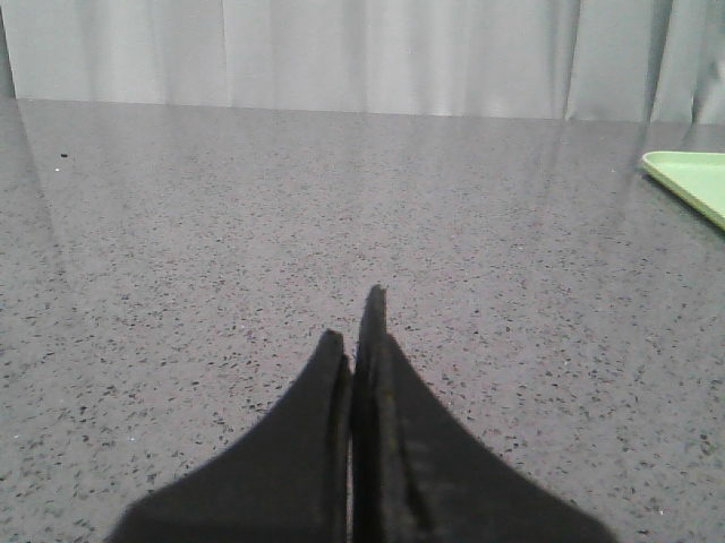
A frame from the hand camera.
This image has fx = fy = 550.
- depth of the spot at column 287, row 335: 26.7 cm
- depth of the spot at column 33, row 474: 19.0 cm
- depth of the spot at column 432, row 506: 6.1 cm
- depth of the spot at column 188, row 348: 25.6 cm
- depth of the spot at column 332, row 300: 29.7 cm
- depth of the spot at column 466, row 88: 71.9 cm
- the spot at column 435, row 304 z distance from camera: 29.6 cm
